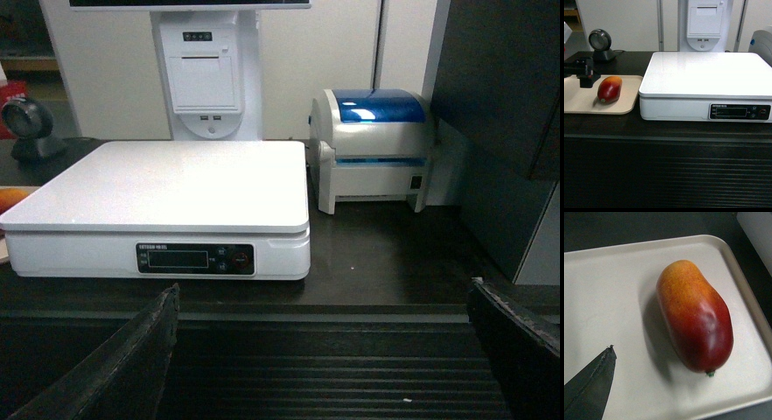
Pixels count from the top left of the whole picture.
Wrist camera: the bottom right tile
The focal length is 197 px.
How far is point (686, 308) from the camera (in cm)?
16.3
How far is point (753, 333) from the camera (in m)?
0.214
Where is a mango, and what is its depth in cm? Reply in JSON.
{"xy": [694, 315], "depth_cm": 16.0}
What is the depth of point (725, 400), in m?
0.181
